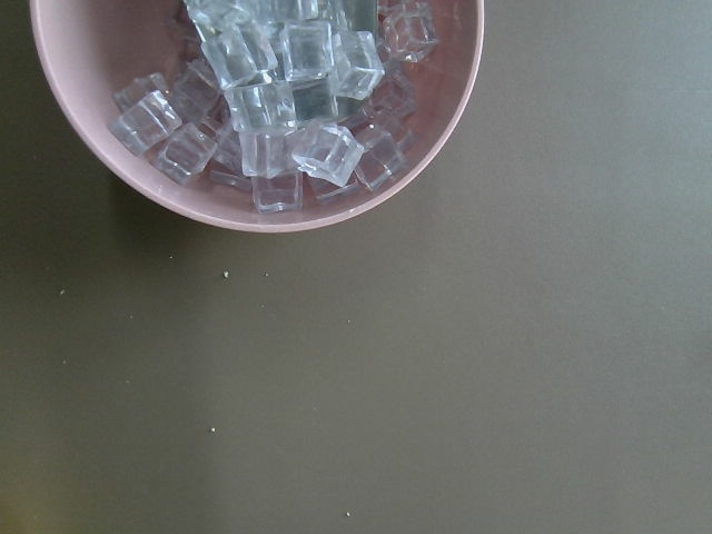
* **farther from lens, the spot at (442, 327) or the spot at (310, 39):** spot at (442, 327)
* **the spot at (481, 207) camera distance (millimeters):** 344
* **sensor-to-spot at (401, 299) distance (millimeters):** 340
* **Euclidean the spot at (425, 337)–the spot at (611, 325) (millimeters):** 133
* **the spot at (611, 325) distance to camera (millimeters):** 359
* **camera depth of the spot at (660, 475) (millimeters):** 369
